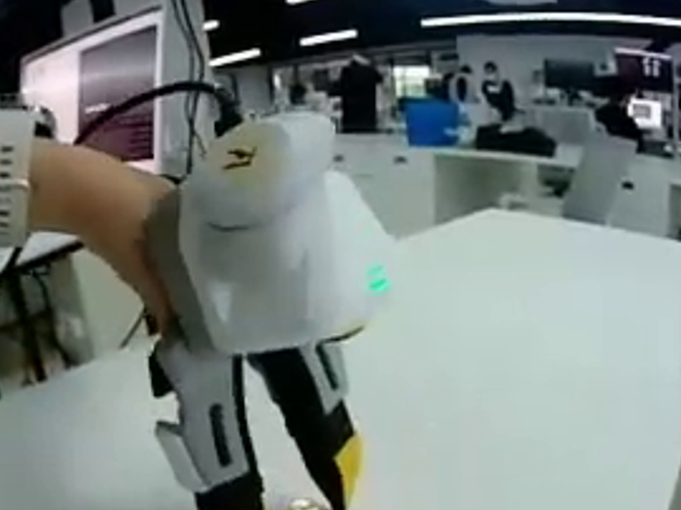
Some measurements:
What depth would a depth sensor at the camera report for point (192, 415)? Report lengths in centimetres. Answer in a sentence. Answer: Its depth is about 19.2 centimeters.
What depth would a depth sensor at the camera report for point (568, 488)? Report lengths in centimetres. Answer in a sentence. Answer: Its depth is about 28.6 centimeters.
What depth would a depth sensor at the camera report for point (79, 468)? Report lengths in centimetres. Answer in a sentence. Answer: Its depth is about 31.4 centimeters.
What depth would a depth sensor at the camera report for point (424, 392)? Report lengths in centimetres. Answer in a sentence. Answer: Its depth is about 40.8 centimeters.
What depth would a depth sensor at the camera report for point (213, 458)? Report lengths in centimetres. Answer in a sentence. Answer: Its depth is about 19.6 centimeters.
